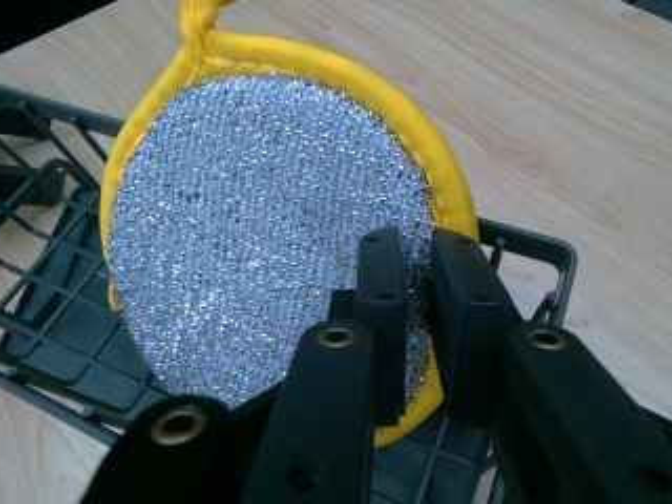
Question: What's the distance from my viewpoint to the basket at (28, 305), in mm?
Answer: About 219 mm from the camera.

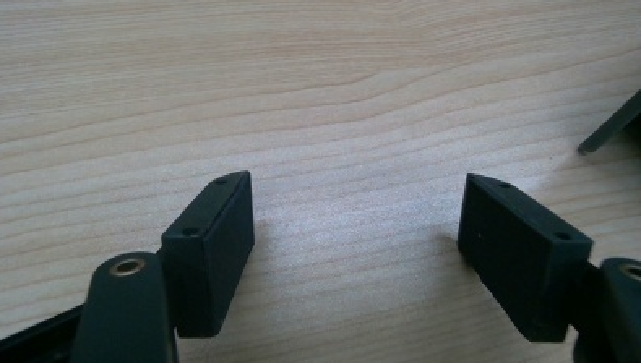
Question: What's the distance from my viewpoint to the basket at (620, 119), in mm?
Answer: About 104 mm from the camera.

